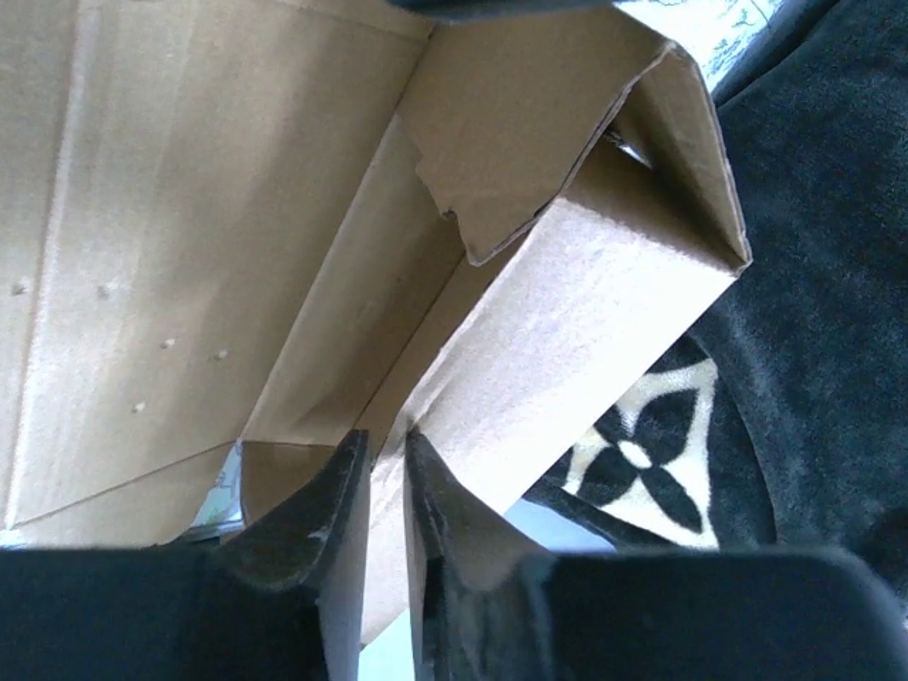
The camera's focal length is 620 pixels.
Could you work out how far sideways the hand must move to line up with the dark blanket at <798, 433>?
Compared with the fingertips, the dark blanket at <798, 433> sits off to the side by 0.223 m right.
How far is it from the fingertips to the box at <136, 263>?
Measured at the fingertips, my distance to the box at <136, 263> is 0.074 m.
Give me the range from the camera to the dark blanket at <798, 433>.
The dark blanket at <798, 433> is at a depth of 0.336 m.
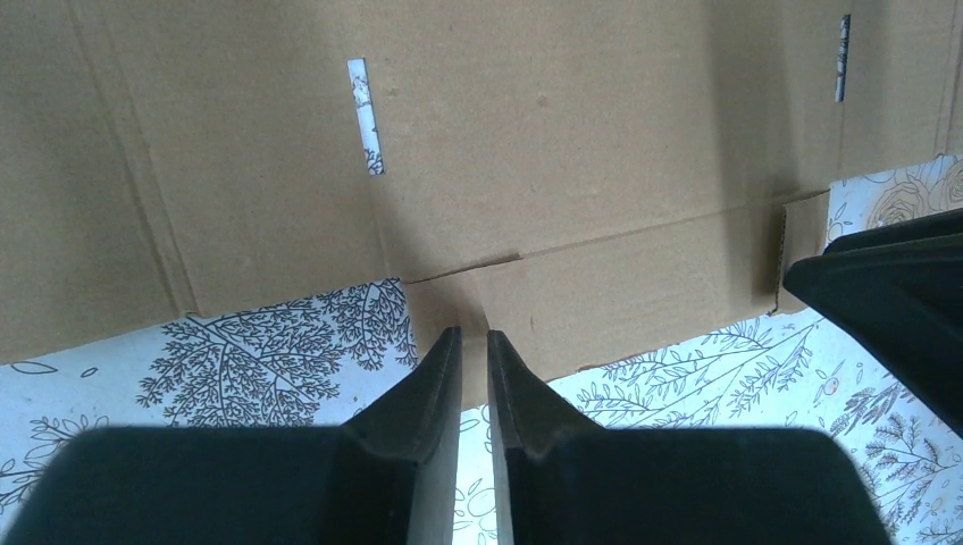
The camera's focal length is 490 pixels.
Could you work out how far sideways the hand must move to line up with the cardboard at <606, 131>?
Compared with the fingertips, the cardboard at <606, 131> sits off to the side by 0.041 m right.
Give me the range from the camera to the cardboard at <606, 131>.
The cardboard at <606, 131> is at a depth of 0.155 m.
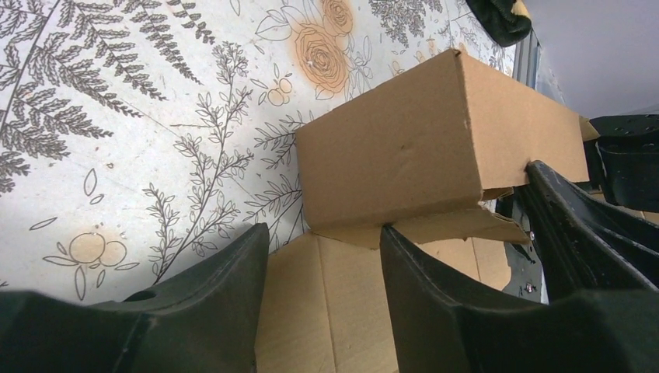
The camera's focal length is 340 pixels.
Could you work out how far sideways the hand must move to line up with the box at <424, 148>?
Compared with the fingertips, the box at <424, 148> sits off to the side by 0.036 m right.
Give me the range from the camera to the box at <424, 148>.
The box at <424, 148> is at a depth of 0.120 m.
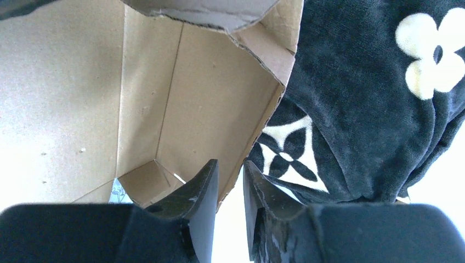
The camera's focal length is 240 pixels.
Could you work out how far sideways the hand must move to line up with the box at <134, 89>?
Compared with the fingertips, the box at <134, 89> sits off to the side by 0.075 m left.
Give me the range from the camera to the box at <134, 89>.
The box at <134, 89> is at a depth of 0.178 m.
